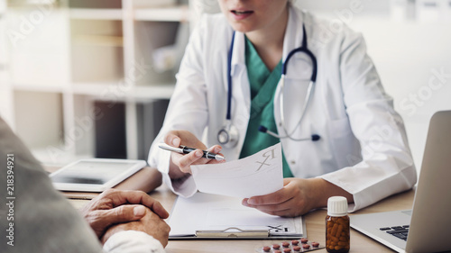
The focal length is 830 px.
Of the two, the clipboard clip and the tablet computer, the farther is the tablet computer.
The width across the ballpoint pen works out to one centimetre.
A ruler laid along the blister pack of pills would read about ten centimetres.
